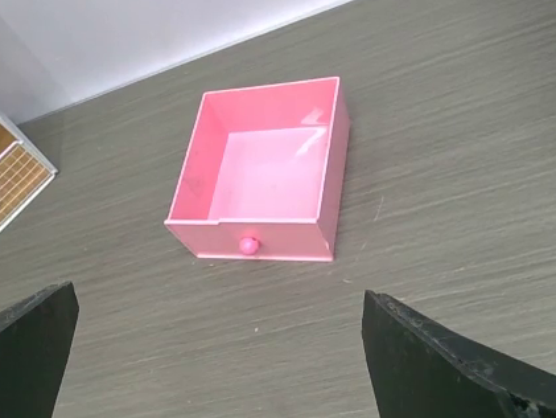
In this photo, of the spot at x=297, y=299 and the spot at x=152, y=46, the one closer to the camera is the spot at x=297, y=299.
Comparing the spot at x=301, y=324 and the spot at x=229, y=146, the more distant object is the spot at x=229, y=146.
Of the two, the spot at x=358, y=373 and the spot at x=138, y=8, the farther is the spot at x=138, y=8.
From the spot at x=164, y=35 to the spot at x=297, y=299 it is 43 cm.
